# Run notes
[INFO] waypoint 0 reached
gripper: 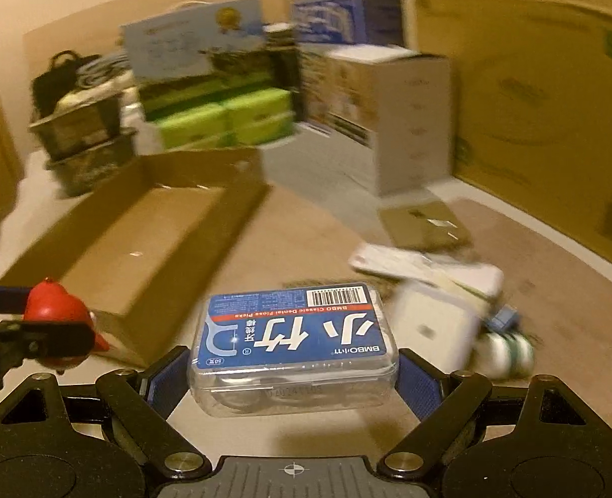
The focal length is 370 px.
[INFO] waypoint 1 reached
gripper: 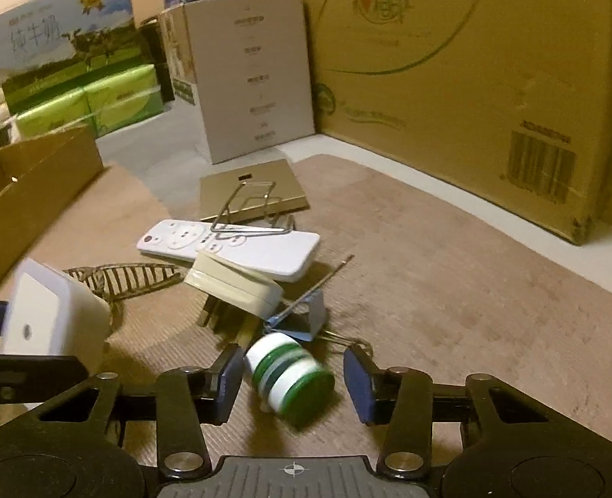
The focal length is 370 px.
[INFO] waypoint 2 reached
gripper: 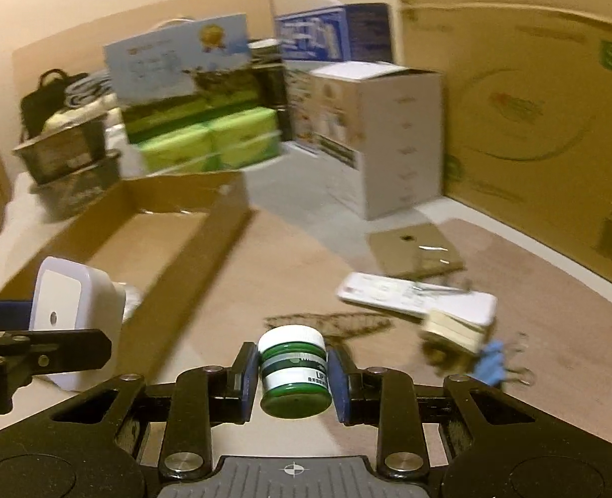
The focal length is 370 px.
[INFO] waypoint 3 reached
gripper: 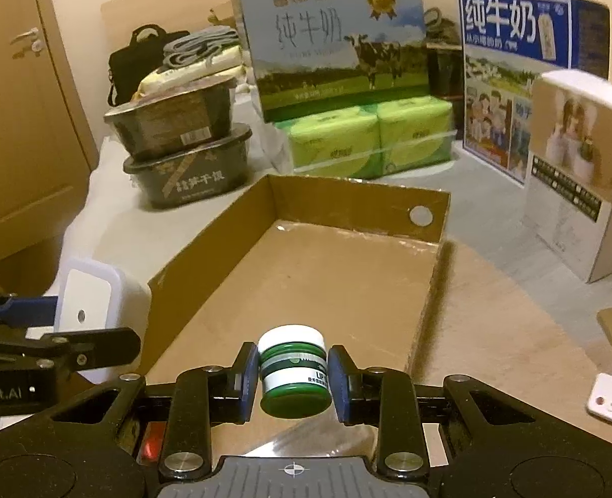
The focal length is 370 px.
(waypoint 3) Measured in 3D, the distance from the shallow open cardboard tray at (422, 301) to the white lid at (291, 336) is 0.218 m.
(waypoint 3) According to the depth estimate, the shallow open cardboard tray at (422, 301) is 0.325 m from the camera.
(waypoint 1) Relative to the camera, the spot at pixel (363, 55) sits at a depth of 0.331 m.
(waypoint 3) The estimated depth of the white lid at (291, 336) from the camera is 0.137 m.
